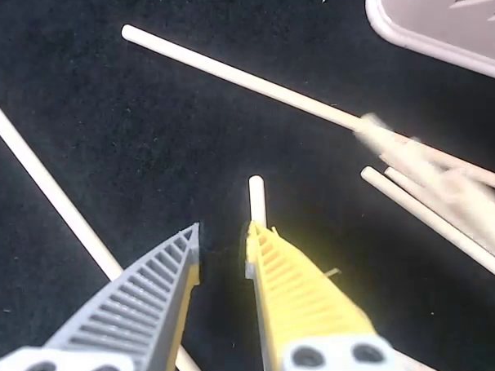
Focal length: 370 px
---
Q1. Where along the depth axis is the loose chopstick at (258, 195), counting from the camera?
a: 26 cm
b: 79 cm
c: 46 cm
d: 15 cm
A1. d: 15 cm

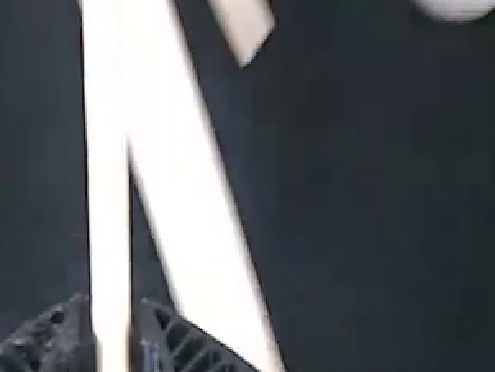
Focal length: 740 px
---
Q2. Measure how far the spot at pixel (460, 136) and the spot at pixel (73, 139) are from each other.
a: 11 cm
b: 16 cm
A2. a: 11 cm

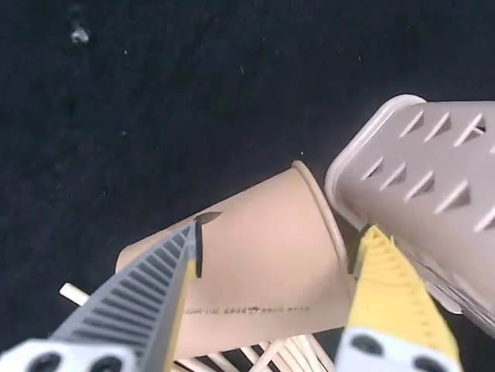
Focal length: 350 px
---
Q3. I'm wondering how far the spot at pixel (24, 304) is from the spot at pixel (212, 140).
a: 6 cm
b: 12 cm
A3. b: 12 cm

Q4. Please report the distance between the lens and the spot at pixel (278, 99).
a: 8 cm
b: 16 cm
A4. b: 16 cm

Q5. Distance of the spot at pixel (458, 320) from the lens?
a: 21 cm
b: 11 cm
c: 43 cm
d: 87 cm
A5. a: 21 cm

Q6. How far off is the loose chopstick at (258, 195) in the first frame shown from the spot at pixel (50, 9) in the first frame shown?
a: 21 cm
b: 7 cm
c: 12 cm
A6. c: 12 cm

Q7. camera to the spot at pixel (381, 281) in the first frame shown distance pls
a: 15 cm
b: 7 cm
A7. a: 15 cm

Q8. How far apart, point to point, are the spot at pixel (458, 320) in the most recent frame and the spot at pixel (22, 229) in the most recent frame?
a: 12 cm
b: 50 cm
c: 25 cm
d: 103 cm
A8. c: 25 cm

